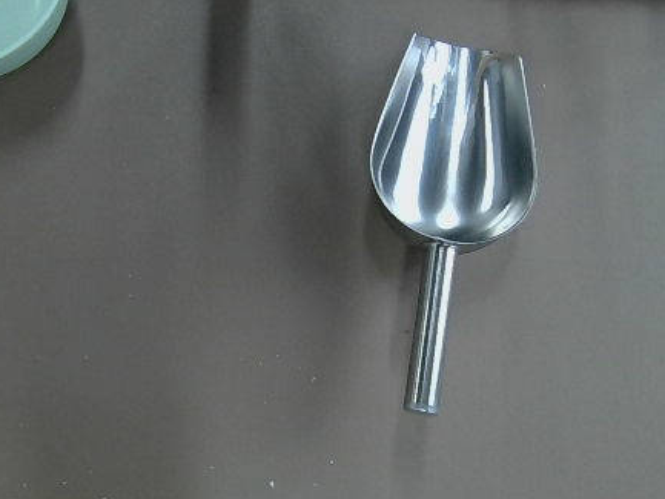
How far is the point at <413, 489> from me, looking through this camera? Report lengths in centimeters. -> about 41.6 cm
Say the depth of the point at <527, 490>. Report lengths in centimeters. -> about 42.2 cm
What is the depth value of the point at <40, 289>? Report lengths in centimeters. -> about 41.7 cm
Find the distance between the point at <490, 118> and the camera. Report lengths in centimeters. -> about 44.0 cm
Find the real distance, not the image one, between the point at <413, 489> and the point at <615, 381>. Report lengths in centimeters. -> about 14.1 cm
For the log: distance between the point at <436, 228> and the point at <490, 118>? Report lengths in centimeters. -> about 7.8 cm
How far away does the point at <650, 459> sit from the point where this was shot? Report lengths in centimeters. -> about 43.3 cm
